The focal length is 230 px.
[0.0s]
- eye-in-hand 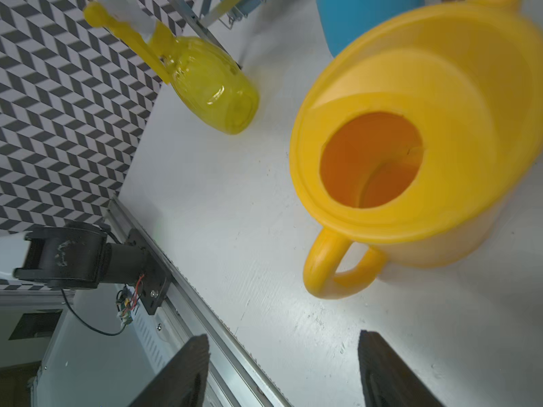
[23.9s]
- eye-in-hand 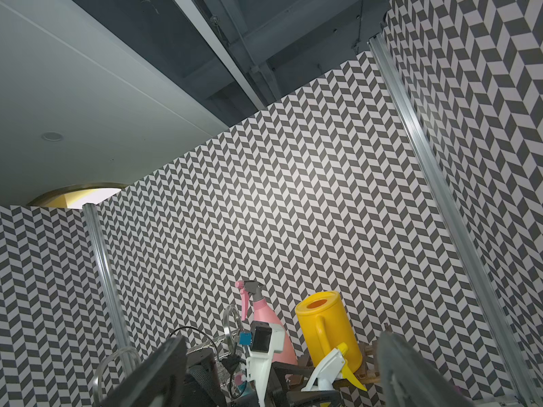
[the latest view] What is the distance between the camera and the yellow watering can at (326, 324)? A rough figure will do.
About 41 cm from the camera.
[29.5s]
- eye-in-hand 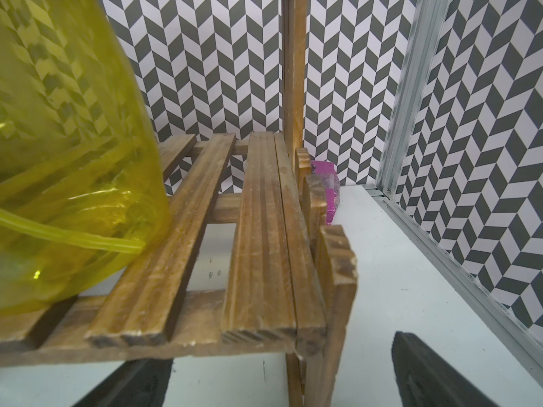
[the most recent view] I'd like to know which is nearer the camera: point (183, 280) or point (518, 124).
Point (183, 280) is closest.
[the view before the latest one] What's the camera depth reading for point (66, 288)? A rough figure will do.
74 cm or so.
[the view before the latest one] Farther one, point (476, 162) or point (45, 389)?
It would be point (45, 389).
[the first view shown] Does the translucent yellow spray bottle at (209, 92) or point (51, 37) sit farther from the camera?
Point (51, 37), it's more distant.
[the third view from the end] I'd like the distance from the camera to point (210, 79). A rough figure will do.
Maybe 28 cm.
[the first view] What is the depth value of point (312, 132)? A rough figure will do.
Looks like 11 cm.
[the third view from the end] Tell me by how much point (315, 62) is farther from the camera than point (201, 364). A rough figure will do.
That's about 19 cm.
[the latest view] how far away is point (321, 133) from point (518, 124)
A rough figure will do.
It comes to 26 cm.
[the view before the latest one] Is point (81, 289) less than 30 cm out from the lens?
No
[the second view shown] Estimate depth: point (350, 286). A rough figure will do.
Roughly 66 cm from the viewpoint.
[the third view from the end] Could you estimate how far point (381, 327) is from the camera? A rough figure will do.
Around 18 cm.
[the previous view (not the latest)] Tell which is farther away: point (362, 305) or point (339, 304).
Point (362, 305) is farther.
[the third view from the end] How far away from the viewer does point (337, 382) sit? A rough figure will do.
Somewhere near 18 cm.
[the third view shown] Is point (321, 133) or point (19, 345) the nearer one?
point (19, 345)
